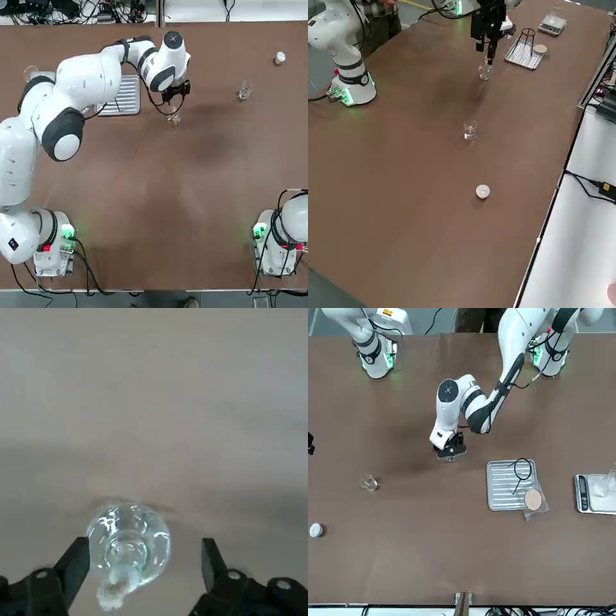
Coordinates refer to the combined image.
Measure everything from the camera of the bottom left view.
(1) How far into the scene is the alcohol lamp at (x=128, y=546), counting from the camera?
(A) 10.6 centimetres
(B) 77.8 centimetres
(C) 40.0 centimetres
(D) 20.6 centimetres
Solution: (D) 20.6 centimetres
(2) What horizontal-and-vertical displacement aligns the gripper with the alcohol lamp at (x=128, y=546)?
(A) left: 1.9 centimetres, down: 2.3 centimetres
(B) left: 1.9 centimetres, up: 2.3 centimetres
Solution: (A) left: 1.9 centimetres, down: 2.3 centimetres
